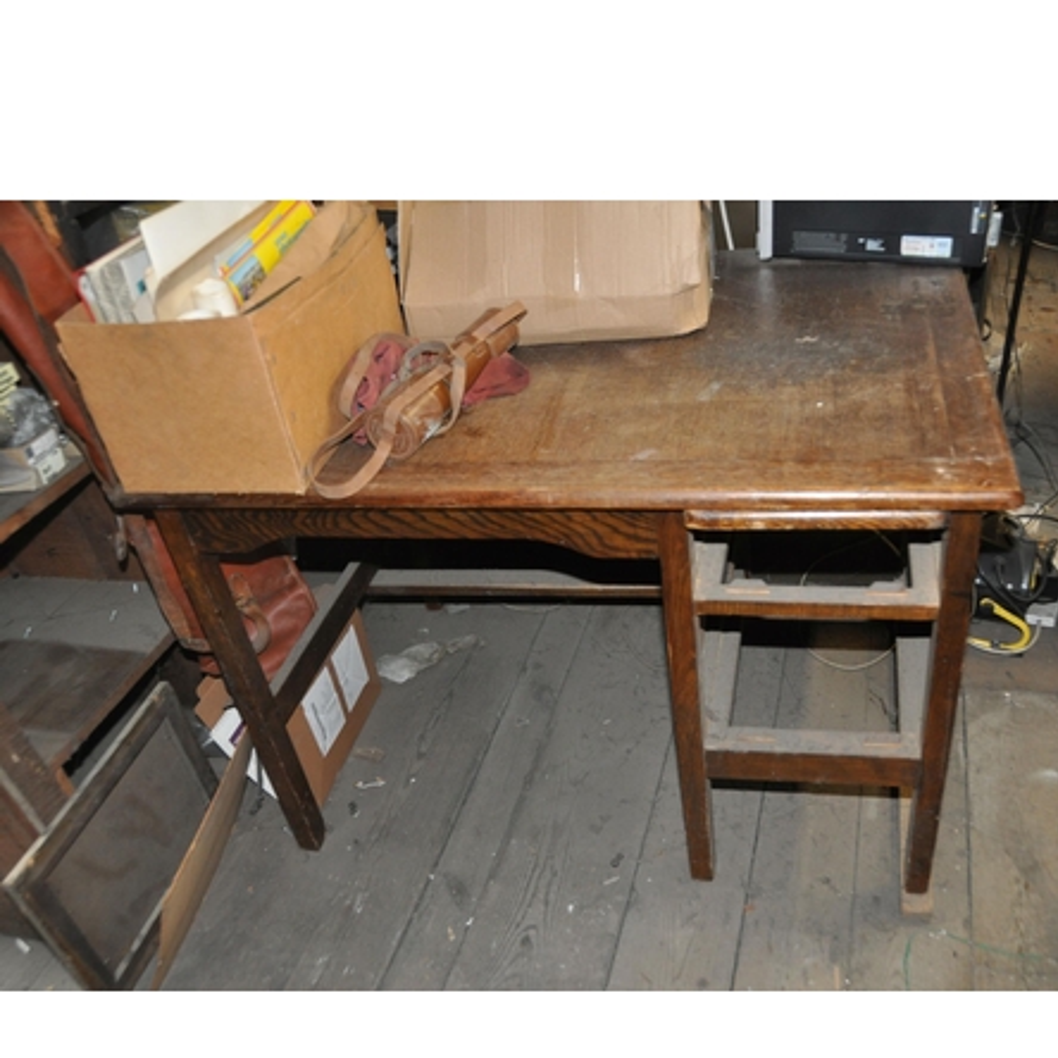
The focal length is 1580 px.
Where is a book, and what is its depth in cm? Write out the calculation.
Pixel: (263, 249)
Edge pixels: (229, 284), (303, 201)
Size in pixels = √((303 - 229)² + (284 - 201)²) = 111 px
Physical size ≈ 16.1 cm
Depth = focal length · physical size / size in pixels = 1580 · 16.1 / 111 = 229.2 cm
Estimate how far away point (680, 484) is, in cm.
212.2
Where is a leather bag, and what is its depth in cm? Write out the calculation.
Pixel: (418, 391)
Edge pixels: (308, 468), (525, 313)
Size in pixels = √((525 - 308)² + (468 - 313)²) = 267 px
Physical size ≈ 38.4 cm
Depth = focal length · physical size / size in pixels = 1580 · 38.4 / 267 = 227.2 cm
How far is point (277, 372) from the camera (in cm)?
211.9
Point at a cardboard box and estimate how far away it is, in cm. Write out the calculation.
Pixel: (239, 368)
Edge pixels: (110, 453), (391, 270)
Size in pixels = √((391 - 110)² + (453 - 270)²) = 335 px
Physical size ≈ 46.3 cm
Depth = focal length · physical size / size in pixels = 1580 · 46.3 / 335 = 218.4 cm
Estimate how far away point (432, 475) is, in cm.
219.9
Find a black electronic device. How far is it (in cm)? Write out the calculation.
Pixel: (878, 229)
Edge pixels: (758, 227), (987, 232)
Size in pixels = √((987 - 758)² + (232 - 227)²) = 229 px
Physical size ≈ 37.5 cm
Depth = focal length · physical size / size in pixels = 1580 · 37.5 / 229 = 258.7 cm
